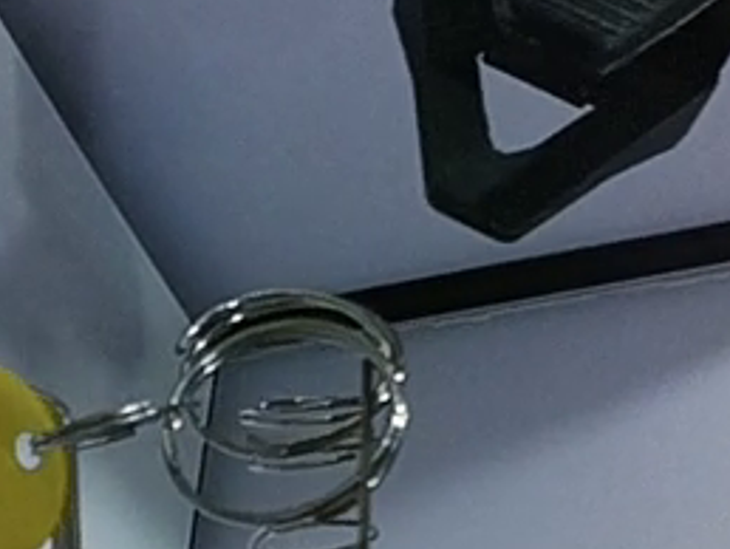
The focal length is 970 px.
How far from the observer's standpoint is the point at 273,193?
907 millimetres

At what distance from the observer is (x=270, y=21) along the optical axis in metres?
0.773

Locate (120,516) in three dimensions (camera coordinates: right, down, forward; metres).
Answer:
(-0.196, 0.193, 0.744)

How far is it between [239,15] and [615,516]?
53.1 centimetres

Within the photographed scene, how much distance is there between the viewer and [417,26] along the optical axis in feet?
0.556

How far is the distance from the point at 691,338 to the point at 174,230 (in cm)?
52.1

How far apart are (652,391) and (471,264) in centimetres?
23.1

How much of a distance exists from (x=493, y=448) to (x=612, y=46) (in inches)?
31.84

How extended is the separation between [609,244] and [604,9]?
0.933 metres

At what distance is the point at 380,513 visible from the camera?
2.866 ft

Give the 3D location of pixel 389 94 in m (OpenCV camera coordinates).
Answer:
(0.021, -0.155, 0.827)

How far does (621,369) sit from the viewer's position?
91.8 centimetres

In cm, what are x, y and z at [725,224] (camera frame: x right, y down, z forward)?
(38.5, -5.5, 98.7)

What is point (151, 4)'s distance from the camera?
76.1 cm

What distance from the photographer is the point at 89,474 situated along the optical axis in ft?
2.329

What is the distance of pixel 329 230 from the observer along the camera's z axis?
94.2cm

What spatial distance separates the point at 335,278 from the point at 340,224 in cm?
7.5

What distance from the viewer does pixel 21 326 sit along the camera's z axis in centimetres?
66.4
